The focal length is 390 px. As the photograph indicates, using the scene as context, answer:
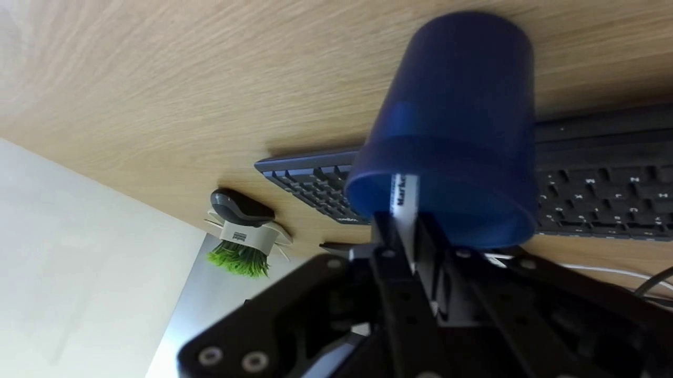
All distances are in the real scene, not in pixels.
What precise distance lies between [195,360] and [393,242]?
77 millimetres

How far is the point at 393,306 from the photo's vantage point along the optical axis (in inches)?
3.64

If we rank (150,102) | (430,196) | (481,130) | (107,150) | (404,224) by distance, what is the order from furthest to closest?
(107,150) → (150,102) → (430,196) → (404,224) → (481,130)

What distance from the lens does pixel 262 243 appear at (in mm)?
667

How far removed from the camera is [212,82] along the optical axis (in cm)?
28.8

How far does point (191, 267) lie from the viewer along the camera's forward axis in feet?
3.548

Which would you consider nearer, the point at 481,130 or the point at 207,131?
the point at 481,130

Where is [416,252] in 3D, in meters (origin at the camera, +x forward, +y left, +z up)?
(0.163, -0.034, -0.026)

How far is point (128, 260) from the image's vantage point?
3.102ft

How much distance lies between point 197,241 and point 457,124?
1.058 meters

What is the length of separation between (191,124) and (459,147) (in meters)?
0.305

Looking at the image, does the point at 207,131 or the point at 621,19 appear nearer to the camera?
the point at 621,19

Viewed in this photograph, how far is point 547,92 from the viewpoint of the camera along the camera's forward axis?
0.200m

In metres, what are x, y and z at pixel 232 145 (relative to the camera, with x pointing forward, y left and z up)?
(0.392, 0.106, 0.047)

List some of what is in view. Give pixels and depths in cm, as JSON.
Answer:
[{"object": "marker", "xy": [406, 196], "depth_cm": 15.9}]

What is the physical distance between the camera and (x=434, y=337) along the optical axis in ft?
0.261

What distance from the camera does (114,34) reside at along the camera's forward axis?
10.56 inches

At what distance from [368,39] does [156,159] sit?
1.330 feet
